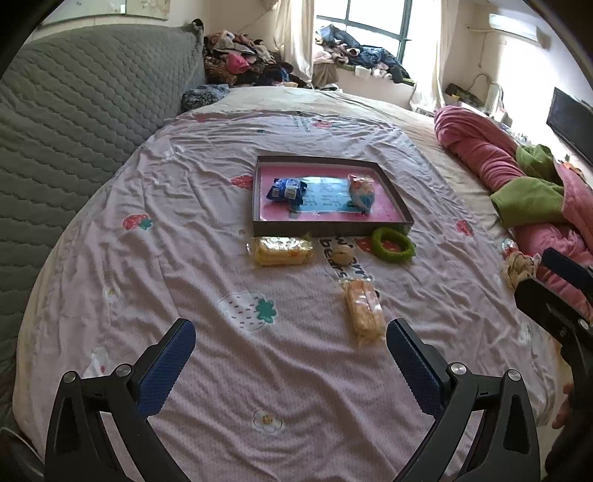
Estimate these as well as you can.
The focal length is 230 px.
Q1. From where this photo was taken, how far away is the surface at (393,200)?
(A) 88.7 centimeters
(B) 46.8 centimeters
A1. B

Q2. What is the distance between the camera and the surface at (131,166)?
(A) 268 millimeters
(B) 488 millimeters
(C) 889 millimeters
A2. B

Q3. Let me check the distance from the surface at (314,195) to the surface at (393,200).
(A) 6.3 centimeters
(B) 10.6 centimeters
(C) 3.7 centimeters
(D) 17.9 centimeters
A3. D

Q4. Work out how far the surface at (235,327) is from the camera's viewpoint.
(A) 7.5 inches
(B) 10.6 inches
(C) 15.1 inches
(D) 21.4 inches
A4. B

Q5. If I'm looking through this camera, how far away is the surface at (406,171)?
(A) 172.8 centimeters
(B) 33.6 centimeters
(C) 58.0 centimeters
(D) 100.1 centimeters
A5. C

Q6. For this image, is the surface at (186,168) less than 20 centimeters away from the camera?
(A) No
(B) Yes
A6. A

